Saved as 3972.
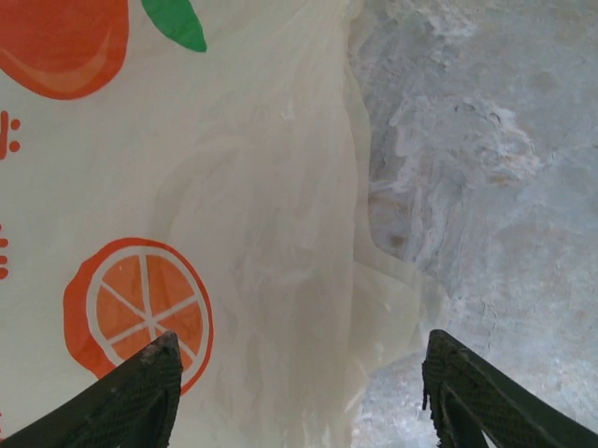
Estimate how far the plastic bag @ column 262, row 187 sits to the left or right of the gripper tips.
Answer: 14 millimetres to the left
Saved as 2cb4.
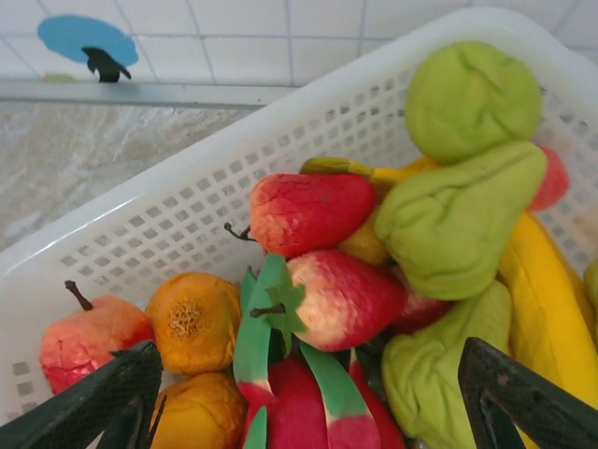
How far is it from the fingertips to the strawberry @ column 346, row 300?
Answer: ~80 millimetres
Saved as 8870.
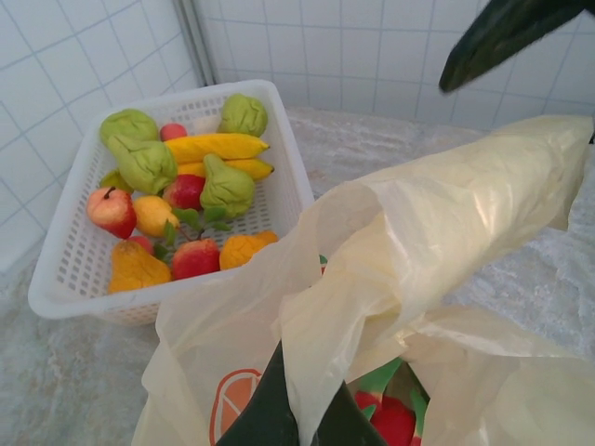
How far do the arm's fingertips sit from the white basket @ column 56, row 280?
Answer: ~329 millimetres
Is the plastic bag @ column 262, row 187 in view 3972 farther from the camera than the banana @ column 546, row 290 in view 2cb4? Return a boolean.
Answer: false
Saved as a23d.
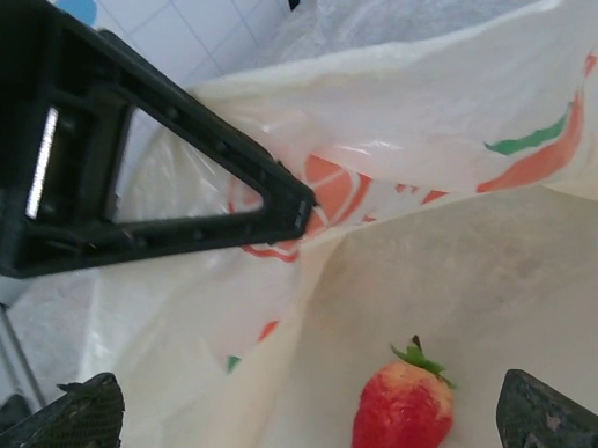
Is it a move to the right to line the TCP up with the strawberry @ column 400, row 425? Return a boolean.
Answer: true
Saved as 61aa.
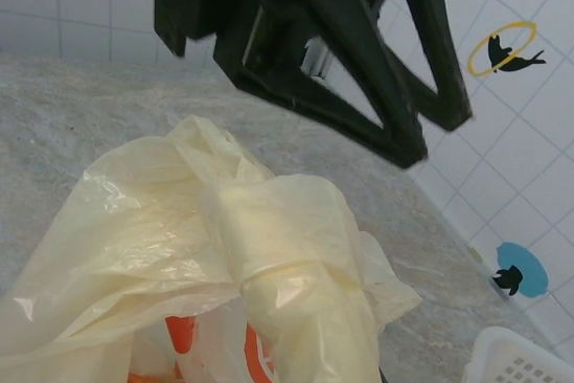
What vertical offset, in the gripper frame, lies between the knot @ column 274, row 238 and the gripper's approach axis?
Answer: 34 millimetres up
